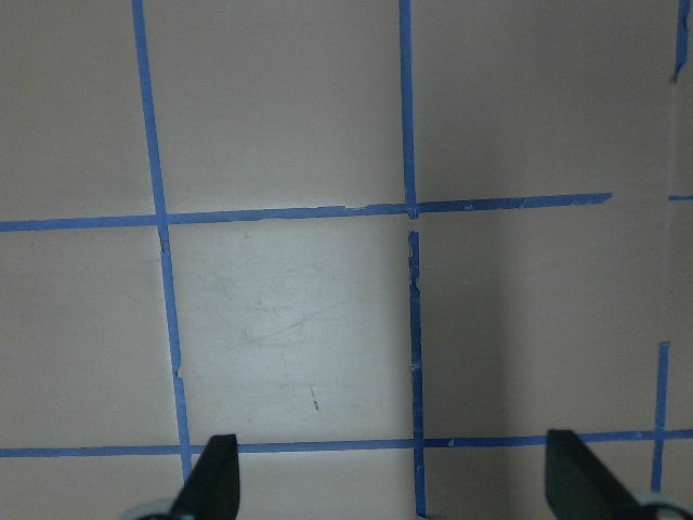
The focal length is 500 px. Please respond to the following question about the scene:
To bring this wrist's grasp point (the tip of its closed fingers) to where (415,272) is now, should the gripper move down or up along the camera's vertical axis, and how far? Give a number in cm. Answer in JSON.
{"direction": "up", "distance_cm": 4.7}

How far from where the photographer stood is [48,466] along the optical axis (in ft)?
1.749

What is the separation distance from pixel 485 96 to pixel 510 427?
0.325 meters

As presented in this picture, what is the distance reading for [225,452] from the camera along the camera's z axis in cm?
13.3

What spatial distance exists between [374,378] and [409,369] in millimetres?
37

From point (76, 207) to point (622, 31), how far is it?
53.1cm

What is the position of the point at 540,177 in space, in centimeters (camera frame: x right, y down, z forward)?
(17.8, -7.9, 46.8)

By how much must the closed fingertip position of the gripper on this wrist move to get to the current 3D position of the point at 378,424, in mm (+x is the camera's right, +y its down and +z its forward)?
(17, 108, 353)

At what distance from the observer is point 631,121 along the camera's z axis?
0.458 meters

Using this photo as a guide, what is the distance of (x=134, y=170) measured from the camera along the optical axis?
47.8 cm

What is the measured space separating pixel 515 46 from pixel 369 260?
0.770ft

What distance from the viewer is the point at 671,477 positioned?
51.4cm

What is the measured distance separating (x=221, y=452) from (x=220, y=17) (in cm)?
42.8

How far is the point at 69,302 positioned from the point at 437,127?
0.399 m

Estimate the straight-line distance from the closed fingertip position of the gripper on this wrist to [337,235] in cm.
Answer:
33.4

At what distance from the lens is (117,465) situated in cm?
53.0

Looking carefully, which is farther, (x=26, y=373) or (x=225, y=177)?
(x=26, y=373)

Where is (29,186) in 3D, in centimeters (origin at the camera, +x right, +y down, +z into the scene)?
(-30.9, -7.3, 48.4)

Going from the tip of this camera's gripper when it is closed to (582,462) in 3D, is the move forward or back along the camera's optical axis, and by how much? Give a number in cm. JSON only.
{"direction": "back", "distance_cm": 3.7}

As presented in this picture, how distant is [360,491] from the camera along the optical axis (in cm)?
52.6

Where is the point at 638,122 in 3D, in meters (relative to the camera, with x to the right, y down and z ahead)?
(0.264, -0.127, 0.458)

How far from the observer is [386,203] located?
1.563 ft

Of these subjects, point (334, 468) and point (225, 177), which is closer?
point (225, 177)

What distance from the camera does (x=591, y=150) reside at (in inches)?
18.22
